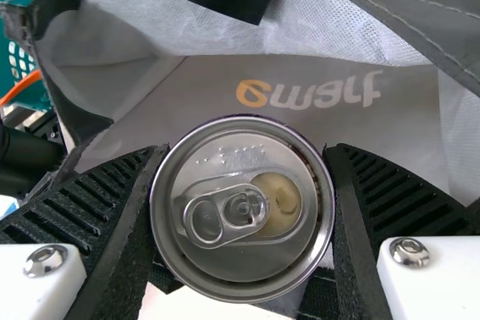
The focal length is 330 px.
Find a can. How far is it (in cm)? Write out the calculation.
Pixel: (243, 194)
Edge pixels: (242, 115), (242, 302)
Span in pixels = 302 - 115 = 187 px
Physical span ≈ 5.3 cm
Distance from the camera = focal length × physical span / span in pixels = 330 × 5.3 / 187 = 9.4 cm
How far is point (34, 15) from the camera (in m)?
0.152
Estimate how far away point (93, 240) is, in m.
0.074
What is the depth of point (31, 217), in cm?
7.9
